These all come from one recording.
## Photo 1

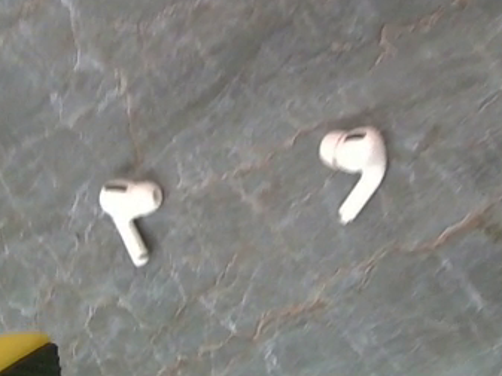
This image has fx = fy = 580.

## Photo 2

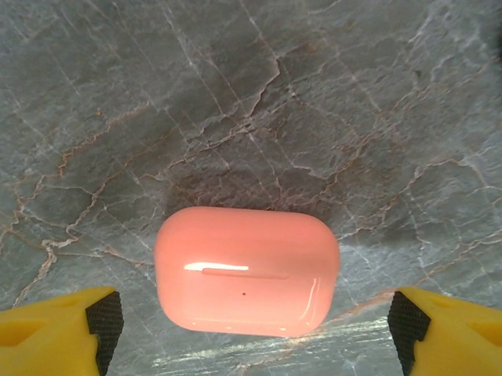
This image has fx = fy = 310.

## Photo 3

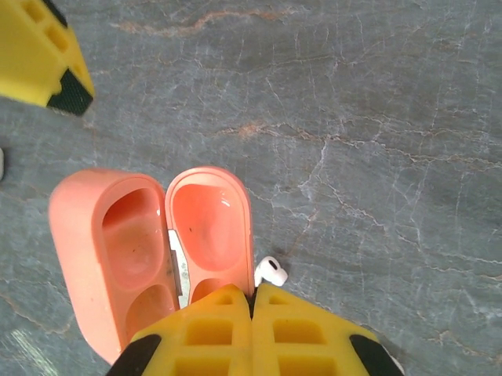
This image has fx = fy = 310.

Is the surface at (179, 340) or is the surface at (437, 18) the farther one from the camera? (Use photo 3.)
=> The surface at (437, 18) is more distant.
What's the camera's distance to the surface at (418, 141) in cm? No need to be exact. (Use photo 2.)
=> The camera is 10 cm from the surface at (418, 141).
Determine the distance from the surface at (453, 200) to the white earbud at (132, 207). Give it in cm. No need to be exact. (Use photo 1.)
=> It's about 12 cm.
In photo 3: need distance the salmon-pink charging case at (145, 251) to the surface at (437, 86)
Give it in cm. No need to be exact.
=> Looks like 22 cm.
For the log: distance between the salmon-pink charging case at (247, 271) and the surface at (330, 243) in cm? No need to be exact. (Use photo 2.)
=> Looks like 3 cm.
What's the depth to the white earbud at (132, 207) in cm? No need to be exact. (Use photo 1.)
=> Depth: 23 cm.
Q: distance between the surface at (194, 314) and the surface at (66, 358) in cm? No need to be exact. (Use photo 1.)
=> My estimate is 6 cm.
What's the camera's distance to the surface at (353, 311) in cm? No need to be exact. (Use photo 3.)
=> About 21 cm.
